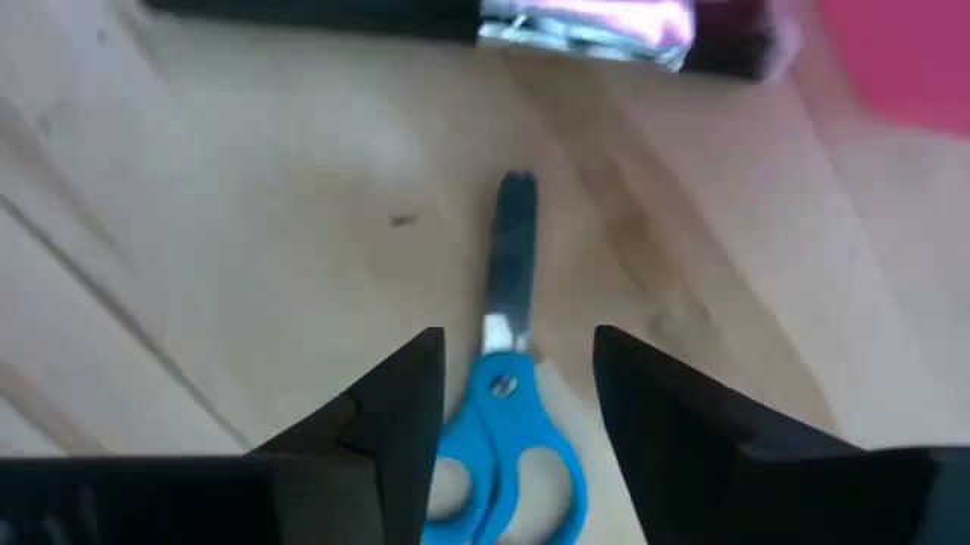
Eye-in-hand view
How far must you still advance to be level with the blades near 516,241? A rough figure will do.

Roughly 0.02 metres.

You're looking through the wrist camera. How would you move to aim straight at the blades near 516,241? A rough figure will do.

0.00 metres left, 0.02 metres up.

